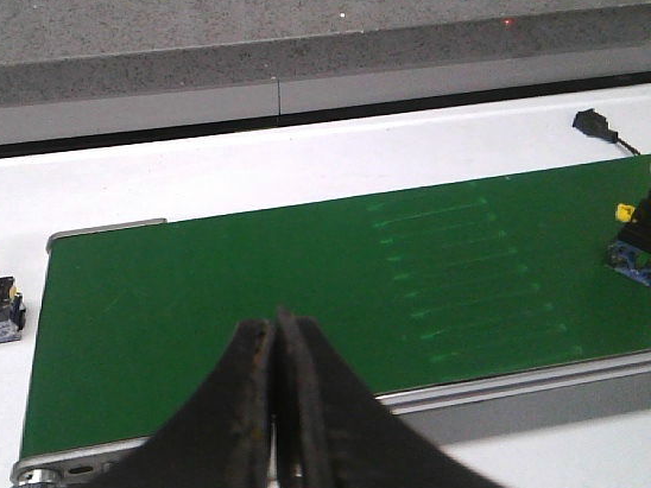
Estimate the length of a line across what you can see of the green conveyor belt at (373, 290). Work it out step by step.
True span ≈ 34.2 cm
Edges: (37, 348), (604, 251)
Apparent span = √((604 − 37)² + (348 − 251)²) = 575 px
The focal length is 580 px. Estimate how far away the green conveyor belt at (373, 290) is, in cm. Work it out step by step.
Depth = focal length × true span / apparent span = 580 × 34.2 / 575 = 34.5 cm
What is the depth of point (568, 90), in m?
0.605
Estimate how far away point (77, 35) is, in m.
0.531
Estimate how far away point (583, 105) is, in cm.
58.3
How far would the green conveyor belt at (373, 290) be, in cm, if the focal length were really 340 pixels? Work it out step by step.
Depth = focal length × true span / apparent span = 340 × 34.2 / 575 = 20.2 cm
